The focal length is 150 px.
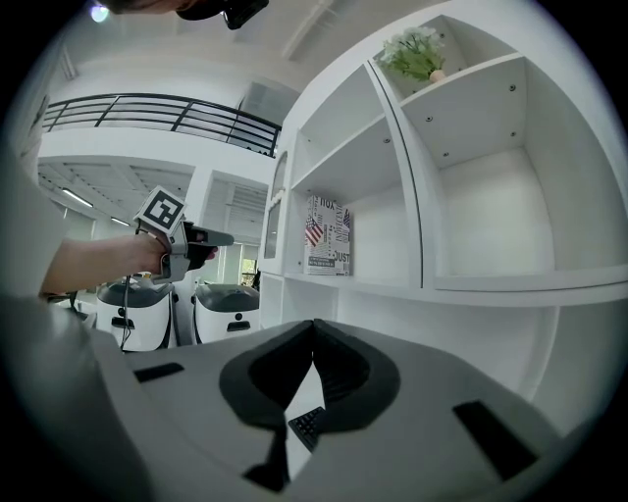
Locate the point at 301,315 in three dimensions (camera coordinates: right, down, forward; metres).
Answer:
(-0.044, 0.236, 0.497)

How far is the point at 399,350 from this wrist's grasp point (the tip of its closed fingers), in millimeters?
68

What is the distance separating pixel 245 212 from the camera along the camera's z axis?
9.818ft

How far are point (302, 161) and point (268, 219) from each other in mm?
312

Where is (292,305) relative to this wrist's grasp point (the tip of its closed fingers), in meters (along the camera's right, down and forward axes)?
(-0.065, 0.140, 0.375)

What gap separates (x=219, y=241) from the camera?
276 millimetres

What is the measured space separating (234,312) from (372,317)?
872mm

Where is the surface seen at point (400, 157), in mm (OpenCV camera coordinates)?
(133, -141, 187)

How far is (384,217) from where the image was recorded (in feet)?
1.502

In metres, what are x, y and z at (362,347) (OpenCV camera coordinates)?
(0.026, 0.053, 0.069)

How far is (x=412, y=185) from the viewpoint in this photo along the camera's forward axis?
0.566 ft

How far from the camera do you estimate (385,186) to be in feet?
1.478

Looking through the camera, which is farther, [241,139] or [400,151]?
[241,139]

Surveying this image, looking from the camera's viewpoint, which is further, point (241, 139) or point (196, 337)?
point (241, 139)

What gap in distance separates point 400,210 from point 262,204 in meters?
2.616

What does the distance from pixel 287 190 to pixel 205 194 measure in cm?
152.0

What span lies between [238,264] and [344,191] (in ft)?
21.974

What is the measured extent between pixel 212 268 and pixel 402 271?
644.3 cm

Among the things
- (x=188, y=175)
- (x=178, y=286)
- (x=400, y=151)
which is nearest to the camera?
(x=400, y=151)

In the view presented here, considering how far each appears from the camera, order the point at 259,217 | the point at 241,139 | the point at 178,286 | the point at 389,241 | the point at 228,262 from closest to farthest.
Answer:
the point at 389,241, the point at 178,286, the point at 241,139, the point at 259,217, the point at 228,262

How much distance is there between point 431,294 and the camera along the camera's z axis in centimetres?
14.0

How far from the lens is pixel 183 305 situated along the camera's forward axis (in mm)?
1161

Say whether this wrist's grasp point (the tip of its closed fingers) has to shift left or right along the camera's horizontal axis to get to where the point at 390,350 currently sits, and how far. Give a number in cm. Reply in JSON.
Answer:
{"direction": "right", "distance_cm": 4.7}

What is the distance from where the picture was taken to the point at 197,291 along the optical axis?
0.948 meters

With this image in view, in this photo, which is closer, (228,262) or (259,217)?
(259,217)

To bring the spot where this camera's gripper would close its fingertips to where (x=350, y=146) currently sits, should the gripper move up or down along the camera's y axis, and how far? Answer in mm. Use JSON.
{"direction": "up", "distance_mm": 294}

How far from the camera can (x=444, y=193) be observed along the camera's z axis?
28.0 centimetres
